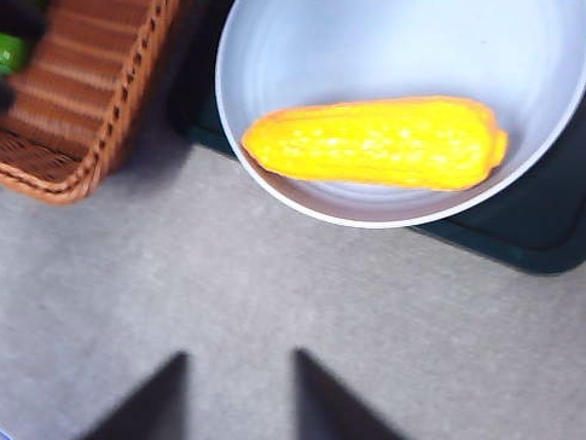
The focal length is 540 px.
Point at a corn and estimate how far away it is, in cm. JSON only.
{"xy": [375, 142], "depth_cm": 27.9}
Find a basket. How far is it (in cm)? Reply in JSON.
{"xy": [102, 55], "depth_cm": 39.2}
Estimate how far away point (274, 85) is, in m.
0.348
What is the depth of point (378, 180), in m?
0.290
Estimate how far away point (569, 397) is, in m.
0.267
